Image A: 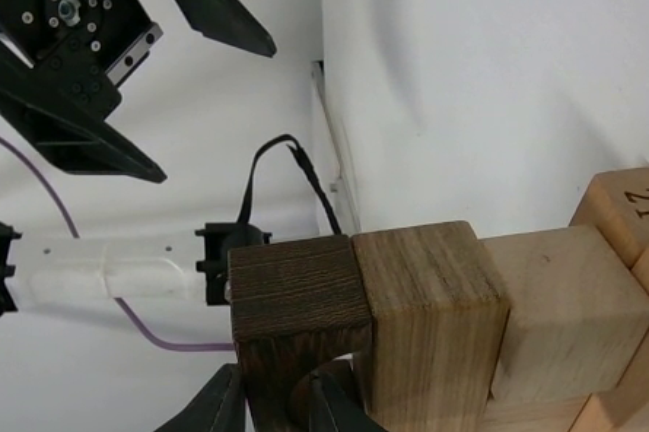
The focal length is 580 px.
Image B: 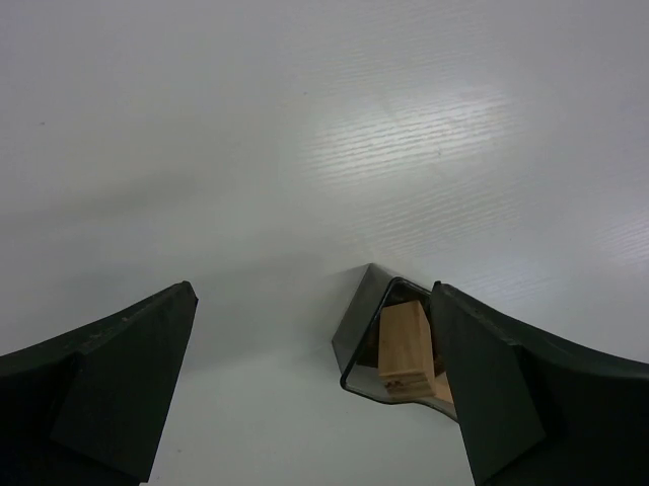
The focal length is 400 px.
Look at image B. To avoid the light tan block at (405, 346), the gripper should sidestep left.
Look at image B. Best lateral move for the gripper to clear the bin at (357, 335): left.
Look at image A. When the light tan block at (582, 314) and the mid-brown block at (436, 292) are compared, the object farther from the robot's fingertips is the light tan block.
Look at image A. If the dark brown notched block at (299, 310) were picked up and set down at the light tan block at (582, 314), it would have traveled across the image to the right.
